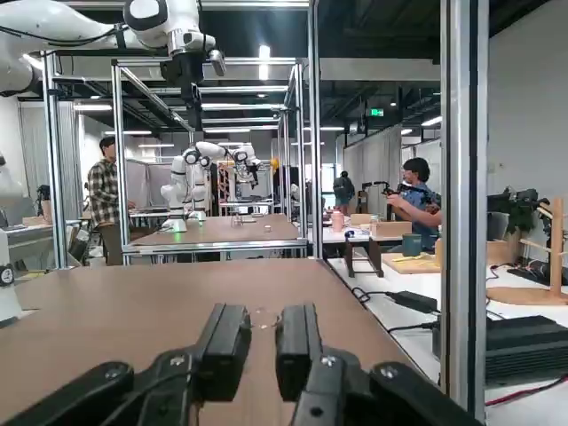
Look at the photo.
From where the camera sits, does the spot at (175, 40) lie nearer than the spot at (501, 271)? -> yes
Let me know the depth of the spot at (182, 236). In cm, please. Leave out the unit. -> 266.5
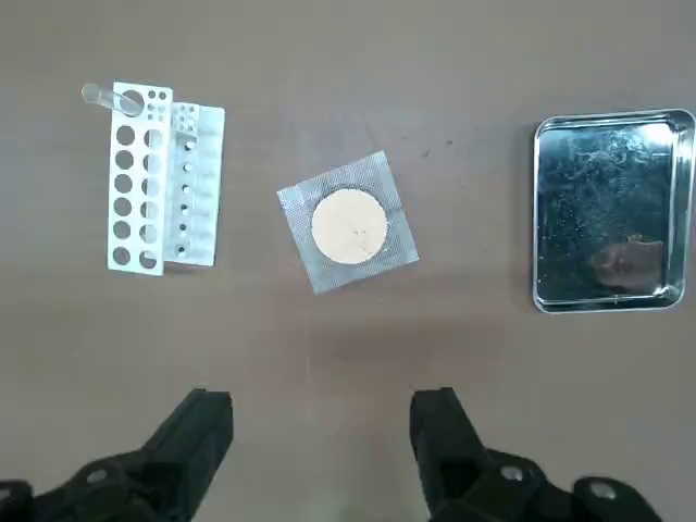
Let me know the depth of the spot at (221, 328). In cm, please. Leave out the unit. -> 62.2
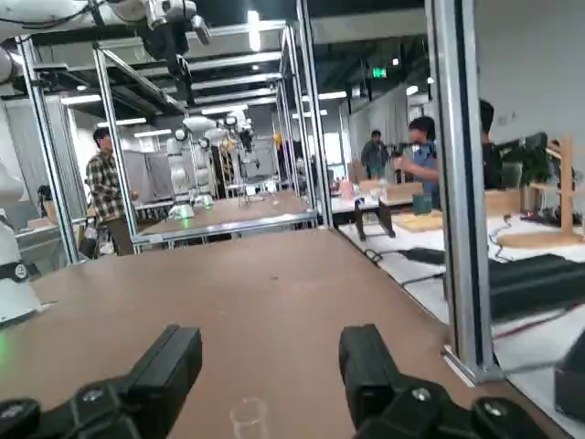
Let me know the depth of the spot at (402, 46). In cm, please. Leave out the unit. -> 612.7
